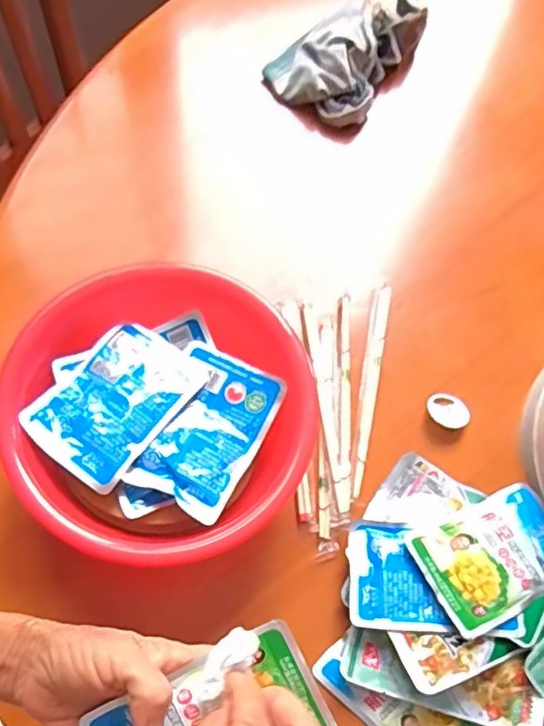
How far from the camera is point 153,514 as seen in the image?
43.3cm

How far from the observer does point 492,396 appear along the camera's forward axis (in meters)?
0.556

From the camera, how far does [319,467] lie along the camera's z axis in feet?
1.620

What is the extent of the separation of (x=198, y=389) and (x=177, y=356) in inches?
1.27

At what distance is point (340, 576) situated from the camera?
45.4 centimetres

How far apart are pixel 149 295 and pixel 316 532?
229 mm

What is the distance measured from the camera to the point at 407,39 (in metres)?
0.710

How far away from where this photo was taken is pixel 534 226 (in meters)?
0.654

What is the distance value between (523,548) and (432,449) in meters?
0.109

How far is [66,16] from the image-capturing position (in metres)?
1.021

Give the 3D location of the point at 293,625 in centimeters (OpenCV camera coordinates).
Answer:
(1.8, 21.1, 44.0)

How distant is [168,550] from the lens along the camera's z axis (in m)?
0.393

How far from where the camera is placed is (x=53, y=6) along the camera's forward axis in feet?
3.237

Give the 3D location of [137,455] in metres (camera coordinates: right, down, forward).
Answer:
(-0.102, 0.074, 0.438)

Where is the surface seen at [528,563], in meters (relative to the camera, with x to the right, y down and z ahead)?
(0.193, 0.157, 0.449)
